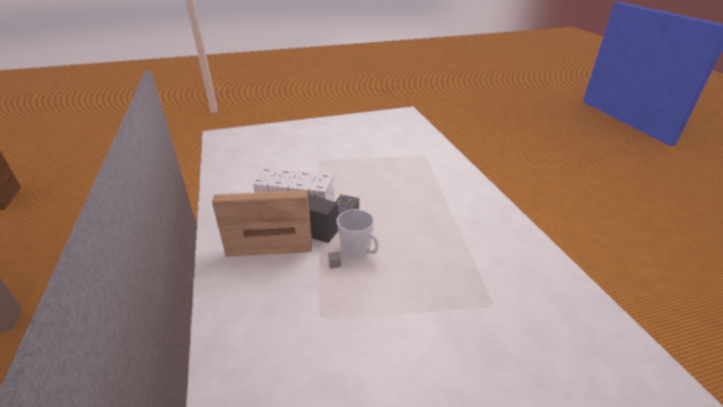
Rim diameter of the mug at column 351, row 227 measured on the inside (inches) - 3 inches
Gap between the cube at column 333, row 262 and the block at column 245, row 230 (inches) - 2 inches
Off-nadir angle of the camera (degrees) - 55°
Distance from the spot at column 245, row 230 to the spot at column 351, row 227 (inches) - 10 inches
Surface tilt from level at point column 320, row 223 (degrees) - 90°
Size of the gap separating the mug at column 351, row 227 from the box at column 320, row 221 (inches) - 1 inch
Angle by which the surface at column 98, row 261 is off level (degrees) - 90°
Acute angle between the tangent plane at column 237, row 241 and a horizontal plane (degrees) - 90°
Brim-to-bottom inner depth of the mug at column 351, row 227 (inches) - 3 inches
